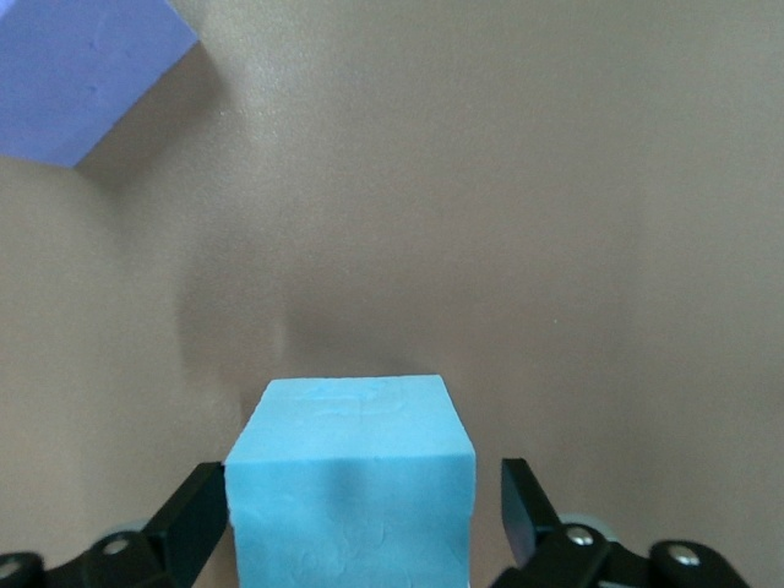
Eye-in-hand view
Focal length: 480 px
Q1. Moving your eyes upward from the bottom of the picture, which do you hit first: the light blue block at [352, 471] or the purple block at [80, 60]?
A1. The light blue block.

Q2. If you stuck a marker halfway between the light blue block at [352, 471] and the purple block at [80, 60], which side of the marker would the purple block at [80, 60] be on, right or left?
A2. Left.

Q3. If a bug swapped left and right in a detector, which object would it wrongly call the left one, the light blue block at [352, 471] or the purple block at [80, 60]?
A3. The light blue block.

